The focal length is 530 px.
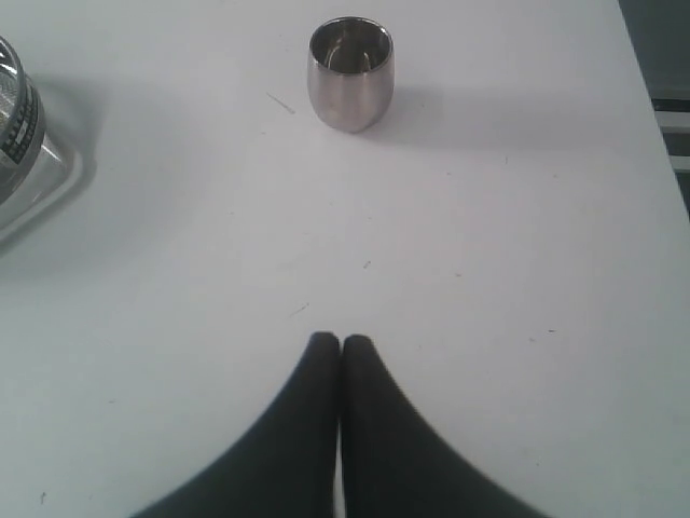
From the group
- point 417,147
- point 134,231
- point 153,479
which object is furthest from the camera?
point 417,147

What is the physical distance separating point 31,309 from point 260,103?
0.835 feet

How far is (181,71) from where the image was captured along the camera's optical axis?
517mm

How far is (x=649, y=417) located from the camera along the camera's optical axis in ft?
1.152

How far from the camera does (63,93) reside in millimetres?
506

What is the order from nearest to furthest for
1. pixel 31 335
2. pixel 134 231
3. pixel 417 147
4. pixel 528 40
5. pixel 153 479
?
pixel 153 479, pixel 31 335, pixel 134 231, pixel 417 147, pixel 528 40

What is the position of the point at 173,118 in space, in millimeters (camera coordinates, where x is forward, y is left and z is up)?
(487, 155, 108)

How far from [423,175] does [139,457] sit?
0.974ft

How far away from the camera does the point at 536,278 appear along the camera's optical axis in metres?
0.401

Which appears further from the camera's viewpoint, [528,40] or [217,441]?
[528,40]

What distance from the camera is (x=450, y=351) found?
37.5 cm

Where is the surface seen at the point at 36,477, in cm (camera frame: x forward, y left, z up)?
(34.0, 19.5, -15.3)

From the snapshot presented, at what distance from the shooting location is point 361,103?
17.45 inches

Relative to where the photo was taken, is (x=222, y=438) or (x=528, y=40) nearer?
(x=222, y=438)

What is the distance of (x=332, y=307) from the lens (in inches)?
15.46

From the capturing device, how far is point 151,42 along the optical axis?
1.764 ft

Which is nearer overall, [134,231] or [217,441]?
[217,441]

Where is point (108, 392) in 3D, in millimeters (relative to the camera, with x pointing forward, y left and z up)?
(366, 160, -106)

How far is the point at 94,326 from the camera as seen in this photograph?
1.277ft

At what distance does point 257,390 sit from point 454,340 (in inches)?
5.59

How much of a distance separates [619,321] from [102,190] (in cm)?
41.6

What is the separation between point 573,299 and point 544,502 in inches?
5.53

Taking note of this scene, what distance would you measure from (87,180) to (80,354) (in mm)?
154
